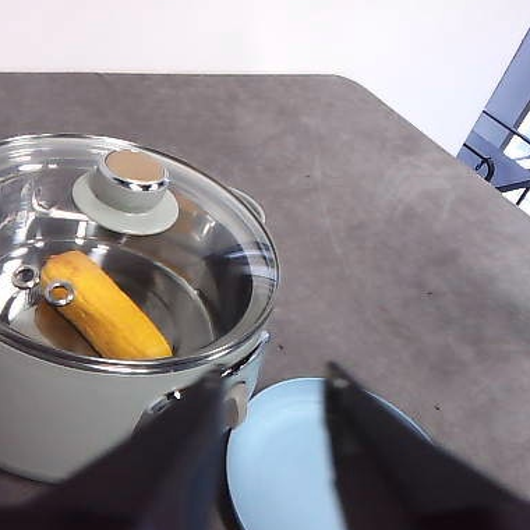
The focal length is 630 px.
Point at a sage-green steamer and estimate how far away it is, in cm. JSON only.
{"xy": [29, 396], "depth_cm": 36.2}
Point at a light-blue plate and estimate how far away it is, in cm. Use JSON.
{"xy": [286, 480], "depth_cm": 48.5}
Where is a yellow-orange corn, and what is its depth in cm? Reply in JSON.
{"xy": [105, 307], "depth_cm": 44.9}
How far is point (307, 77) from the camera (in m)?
1.183
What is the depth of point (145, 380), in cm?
36.3
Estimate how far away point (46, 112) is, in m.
0.785
